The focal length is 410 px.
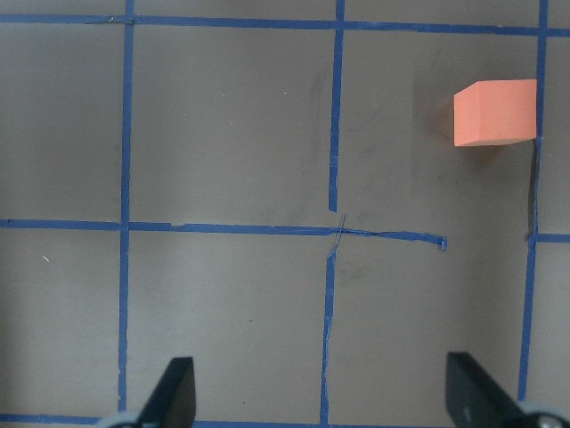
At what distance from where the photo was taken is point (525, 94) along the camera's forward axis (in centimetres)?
42.4

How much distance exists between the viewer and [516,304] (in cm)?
49.6

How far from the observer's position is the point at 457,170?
19.13 inches

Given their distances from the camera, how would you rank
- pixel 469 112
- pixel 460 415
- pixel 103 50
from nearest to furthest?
1. pixel 460 415
2. pixel 469 112
3. pixel 103 50

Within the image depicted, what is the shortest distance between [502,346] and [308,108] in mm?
369

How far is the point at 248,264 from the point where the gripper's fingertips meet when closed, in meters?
0.337

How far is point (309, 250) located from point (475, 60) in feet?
0.960

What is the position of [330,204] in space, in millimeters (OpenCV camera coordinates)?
(53, -12, 488)

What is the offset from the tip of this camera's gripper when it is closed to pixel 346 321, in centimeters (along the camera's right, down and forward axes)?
(6.1, 7.0, 33.7)

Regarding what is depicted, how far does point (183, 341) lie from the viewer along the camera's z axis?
1.637 feet

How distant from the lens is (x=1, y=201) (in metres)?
0.487

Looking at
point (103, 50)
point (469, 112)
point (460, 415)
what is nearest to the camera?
point (460, 415)

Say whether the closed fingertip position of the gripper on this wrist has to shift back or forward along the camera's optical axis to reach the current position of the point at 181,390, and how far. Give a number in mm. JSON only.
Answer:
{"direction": "back", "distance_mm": 33}

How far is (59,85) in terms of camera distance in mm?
478

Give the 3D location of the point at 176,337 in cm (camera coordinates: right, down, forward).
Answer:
(-13.2, 14.7, 49.9)

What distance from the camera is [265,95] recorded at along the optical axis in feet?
1.572

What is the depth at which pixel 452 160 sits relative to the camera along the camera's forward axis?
0.485 meters

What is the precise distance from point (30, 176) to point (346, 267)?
388 millimetres

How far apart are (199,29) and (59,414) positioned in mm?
492

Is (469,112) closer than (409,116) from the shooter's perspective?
Yes

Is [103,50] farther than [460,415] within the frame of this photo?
Yes

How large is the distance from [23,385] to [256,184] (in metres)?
0.378

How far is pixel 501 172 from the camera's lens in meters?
0.486

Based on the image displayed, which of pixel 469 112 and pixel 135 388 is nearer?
pixel 469 112

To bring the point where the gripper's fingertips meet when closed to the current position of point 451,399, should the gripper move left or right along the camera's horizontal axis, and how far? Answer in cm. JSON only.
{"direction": "right", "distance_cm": 4.4}

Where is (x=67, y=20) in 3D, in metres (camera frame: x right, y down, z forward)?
(-0.252, -0.224, 0.473)

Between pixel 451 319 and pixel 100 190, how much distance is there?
445 millimetres
